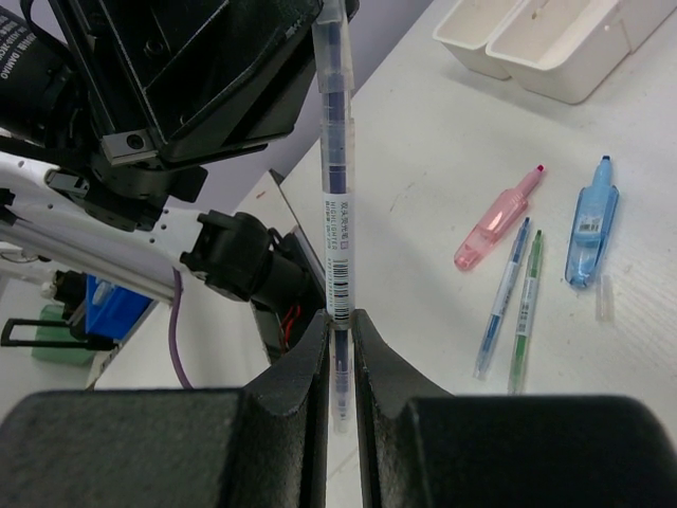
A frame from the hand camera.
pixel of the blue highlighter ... (590, 222)
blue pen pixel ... (500, 296)
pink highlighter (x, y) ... (499, 217)
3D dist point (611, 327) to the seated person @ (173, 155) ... not visible
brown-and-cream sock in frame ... no
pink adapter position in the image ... no pink adapter visible
